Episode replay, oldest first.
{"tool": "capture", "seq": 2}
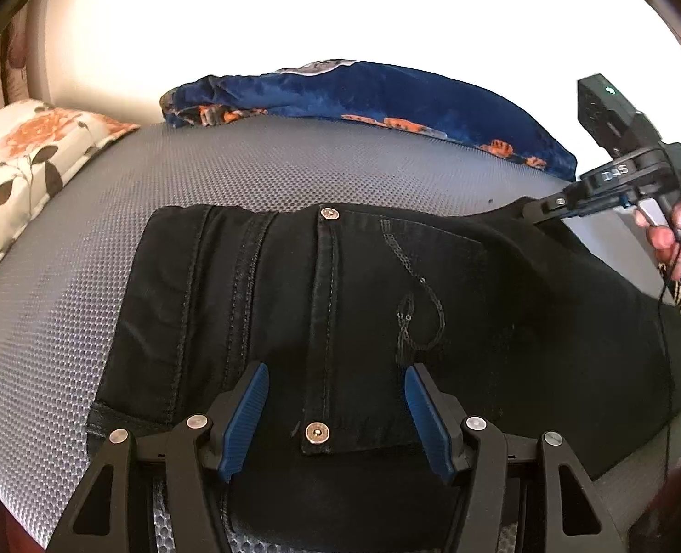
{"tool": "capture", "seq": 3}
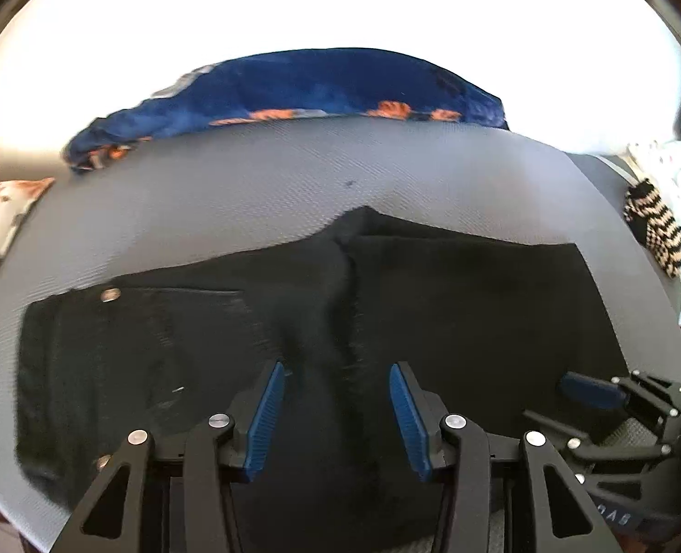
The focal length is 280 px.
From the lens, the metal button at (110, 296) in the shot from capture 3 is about 14.8 centimeters away.
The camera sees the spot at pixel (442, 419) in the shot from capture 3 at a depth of 7.1 centimeters.
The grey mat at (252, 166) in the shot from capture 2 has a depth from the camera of 26.2 centimeters.
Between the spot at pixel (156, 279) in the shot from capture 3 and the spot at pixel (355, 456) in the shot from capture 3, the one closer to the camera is the spot at pixel (355, 456) in the shot from capture 3.
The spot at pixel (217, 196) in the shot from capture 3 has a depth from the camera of 28.0 centimeters.
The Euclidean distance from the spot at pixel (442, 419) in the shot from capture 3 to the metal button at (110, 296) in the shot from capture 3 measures 20.5 centimeters.
